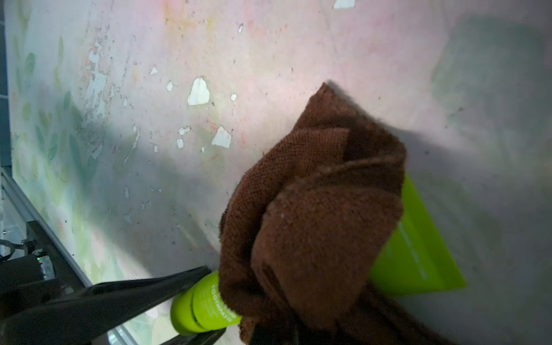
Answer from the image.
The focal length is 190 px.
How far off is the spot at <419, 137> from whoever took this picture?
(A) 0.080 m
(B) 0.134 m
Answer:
A
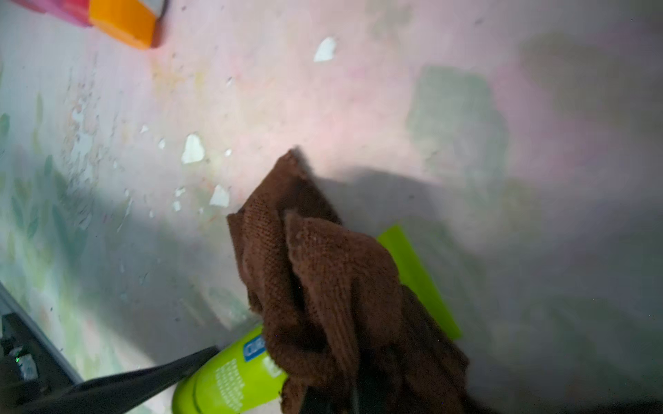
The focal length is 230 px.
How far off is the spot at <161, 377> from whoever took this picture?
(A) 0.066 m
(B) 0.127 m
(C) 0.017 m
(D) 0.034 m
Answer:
B
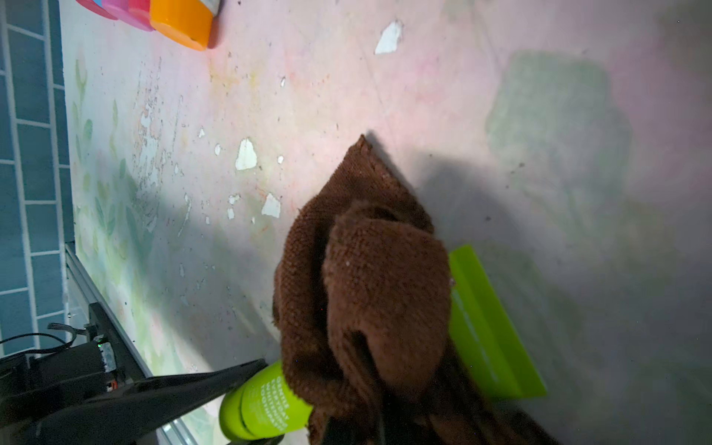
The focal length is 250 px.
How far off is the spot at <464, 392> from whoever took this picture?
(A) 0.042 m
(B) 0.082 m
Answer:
B
